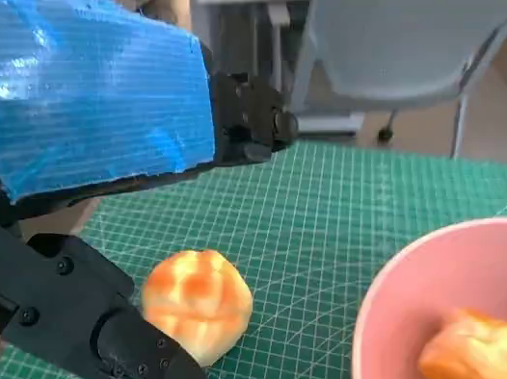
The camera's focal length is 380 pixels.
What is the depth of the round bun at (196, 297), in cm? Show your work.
True size ≈ 7.1 cm
Opposite edges: (157, 264), (241, 335)
Size in pixels = √((241 - 157)² + (335 - 264)²) = 110 px
Depth = focal length × true size / size in pixels = 380 × 7.1 / 110 = 24.5 cm
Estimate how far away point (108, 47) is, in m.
0.065
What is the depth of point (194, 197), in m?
0.364
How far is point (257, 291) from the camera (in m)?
0.292
